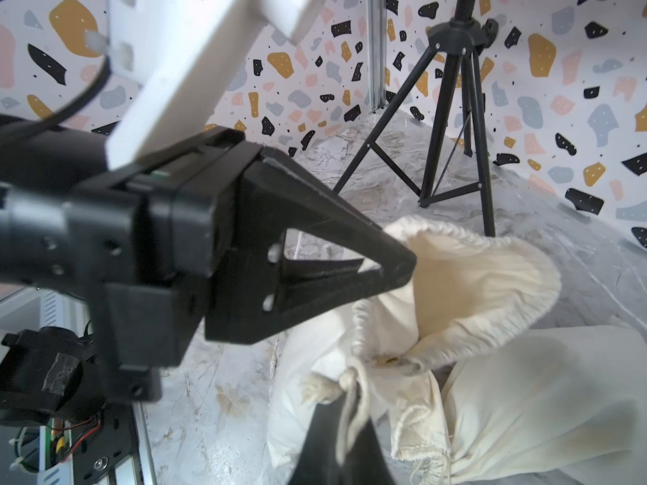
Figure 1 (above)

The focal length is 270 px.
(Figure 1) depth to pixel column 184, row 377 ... 41.0 centimeters.
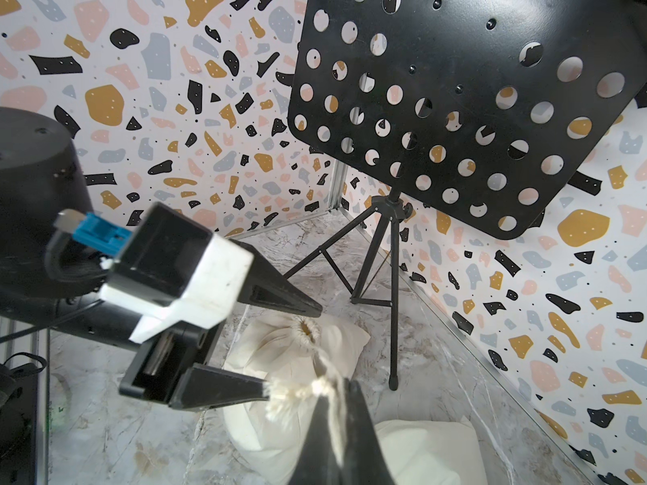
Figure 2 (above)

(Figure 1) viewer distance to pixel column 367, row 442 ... 6.6 centimeters.
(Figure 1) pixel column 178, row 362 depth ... 8.7 centimeters.
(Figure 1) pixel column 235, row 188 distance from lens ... 8.5 centimeters.
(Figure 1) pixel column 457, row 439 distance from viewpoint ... 26.2 centimeters.
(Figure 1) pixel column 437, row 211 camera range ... 49.5 centimeters.
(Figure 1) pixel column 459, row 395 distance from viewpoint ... 27.5 centimeters.
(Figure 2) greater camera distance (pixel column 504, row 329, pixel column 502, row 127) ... Pixel column 504, row 329.
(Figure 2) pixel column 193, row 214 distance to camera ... 71.8 centimeters.
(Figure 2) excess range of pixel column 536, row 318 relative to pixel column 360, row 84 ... 13.1 centimeters.
